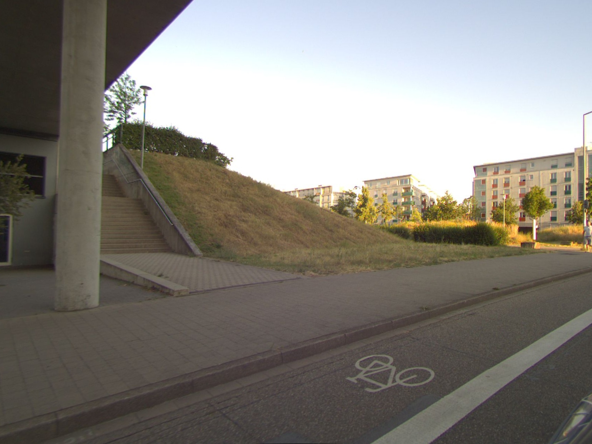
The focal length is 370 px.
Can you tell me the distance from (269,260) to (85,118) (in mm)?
7437

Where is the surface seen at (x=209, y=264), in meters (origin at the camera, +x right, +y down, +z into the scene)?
(-2.55, 1.20, 10.87)

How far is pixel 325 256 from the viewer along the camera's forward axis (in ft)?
44.0

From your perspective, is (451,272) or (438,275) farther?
(451,272)

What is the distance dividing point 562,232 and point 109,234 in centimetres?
4475

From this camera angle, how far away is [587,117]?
22.7 metres

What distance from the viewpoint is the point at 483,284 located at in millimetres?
8212

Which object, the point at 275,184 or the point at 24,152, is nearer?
the point at 24,152

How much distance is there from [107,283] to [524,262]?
13521 mm

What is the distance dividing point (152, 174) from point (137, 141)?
4.07 meters

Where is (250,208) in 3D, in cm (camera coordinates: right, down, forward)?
(-249, -72, 2005)

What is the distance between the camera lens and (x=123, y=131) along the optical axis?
2138 centimetres

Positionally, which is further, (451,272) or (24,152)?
(451,272)

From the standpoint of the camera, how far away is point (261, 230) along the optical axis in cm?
1756

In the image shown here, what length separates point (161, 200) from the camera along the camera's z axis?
16125mm

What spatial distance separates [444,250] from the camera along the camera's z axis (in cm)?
1671

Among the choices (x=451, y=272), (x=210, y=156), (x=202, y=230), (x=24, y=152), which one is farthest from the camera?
(x=210, y=156)

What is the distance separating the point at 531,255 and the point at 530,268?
6015mm

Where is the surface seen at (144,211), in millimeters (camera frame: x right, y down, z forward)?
(-6853, -440, 16652)

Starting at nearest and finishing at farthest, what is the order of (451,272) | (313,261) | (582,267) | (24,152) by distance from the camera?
(24,152) < (451,272) < (313,261) < (582,267)

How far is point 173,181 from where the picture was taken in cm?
1899

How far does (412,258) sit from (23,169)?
1161 centimetres

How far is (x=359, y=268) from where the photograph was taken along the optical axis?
34.6 ft
